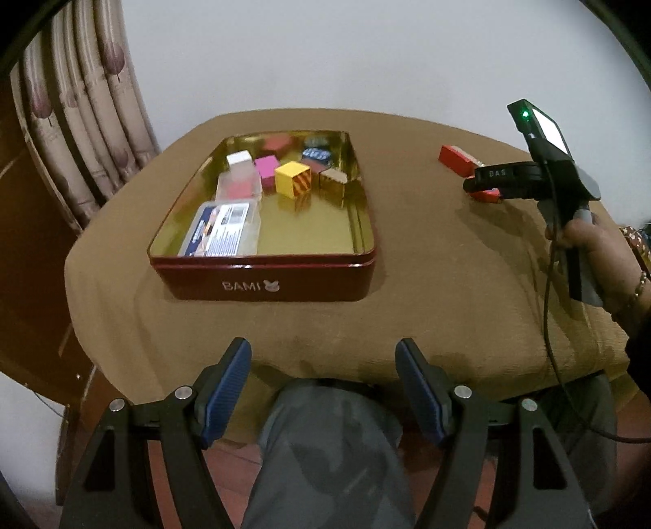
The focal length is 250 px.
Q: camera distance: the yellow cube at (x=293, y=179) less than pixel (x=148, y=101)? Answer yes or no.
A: yes
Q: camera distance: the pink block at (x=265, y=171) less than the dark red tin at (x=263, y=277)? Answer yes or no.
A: no
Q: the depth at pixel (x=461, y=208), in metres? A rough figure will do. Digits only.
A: 0.28
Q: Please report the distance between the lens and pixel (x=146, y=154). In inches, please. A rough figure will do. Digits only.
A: 25
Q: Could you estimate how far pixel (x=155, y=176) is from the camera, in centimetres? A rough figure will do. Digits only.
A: 35
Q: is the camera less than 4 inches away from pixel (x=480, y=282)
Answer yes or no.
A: no
